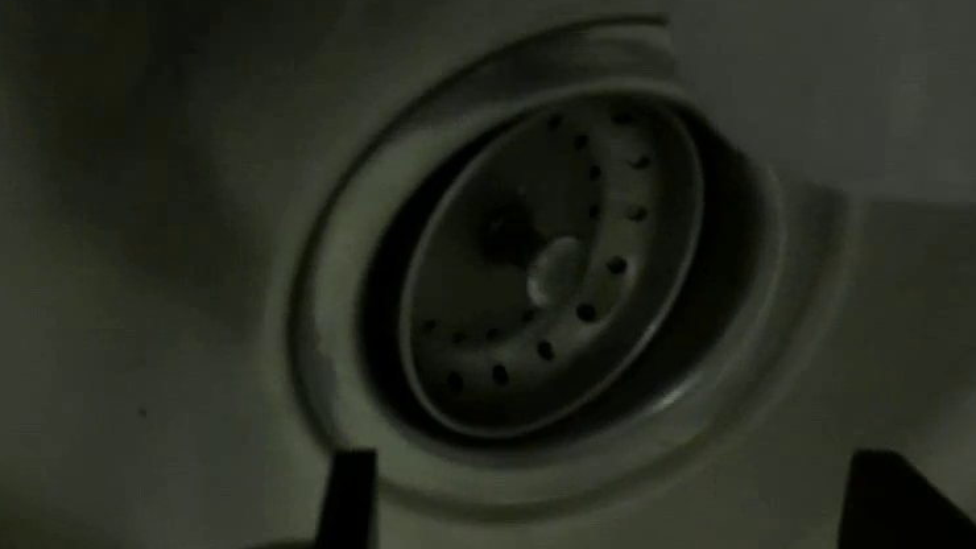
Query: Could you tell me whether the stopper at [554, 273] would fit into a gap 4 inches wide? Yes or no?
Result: Yes.
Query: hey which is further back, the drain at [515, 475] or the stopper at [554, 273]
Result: The drain.
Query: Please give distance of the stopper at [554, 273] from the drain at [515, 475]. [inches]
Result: 2.1 inches.
